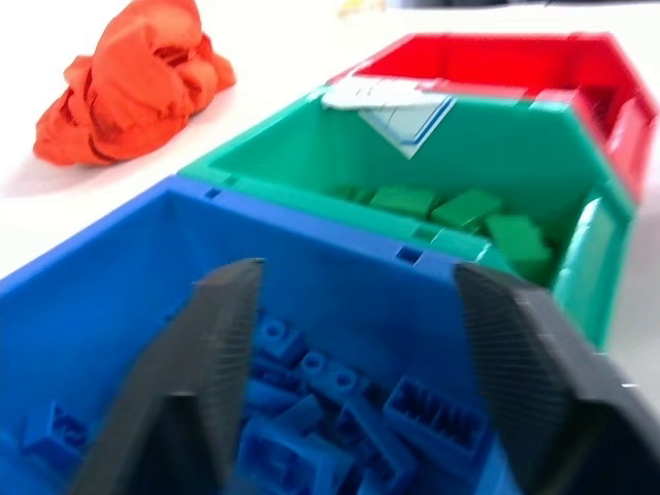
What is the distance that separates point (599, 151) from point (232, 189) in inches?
6.86

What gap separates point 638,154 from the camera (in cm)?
22.9

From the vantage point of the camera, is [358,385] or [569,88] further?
[569,88]

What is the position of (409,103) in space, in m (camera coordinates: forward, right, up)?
(0.230, 0.046, 0.083)

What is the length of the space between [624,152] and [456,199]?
0.09 m

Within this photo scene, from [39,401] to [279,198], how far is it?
127mm

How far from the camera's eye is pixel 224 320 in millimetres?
71

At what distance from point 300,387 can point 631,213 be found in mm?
179

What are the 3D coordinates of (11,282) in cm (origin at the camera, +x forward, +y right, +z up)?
(15.1, -12.0, -1.2)

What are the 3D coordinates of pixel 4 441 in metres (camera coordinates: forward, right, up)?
(0.141, -0.114, -0.068)

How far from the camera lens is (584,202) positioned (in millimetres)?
200

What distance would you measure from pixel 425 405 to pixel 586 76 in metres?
0.27

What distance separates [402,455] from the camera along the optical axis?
14.1 cm

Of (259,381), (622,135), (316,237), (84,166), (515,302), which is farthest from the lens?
(84,166)

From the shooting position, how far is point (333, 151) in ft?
0.88

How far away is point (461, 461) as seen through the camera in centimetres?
13.3

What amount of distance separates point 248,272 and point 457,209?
158 mm

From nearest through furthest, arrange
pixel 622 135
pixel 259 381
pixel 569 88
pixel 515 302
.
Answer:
1. pixel 515 302
2. pixel 259 381
3. pixel 622 135
4. pixel 569 88

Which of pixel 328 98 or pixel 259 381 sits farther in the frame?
pixel 328 98

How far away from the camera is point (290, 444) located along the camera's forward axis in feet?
0.49

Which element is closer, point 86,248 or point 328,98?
point 86,248

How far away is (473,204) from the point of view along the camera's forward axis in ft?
0.73

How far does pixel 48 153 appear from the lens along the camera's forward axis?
41.9cm
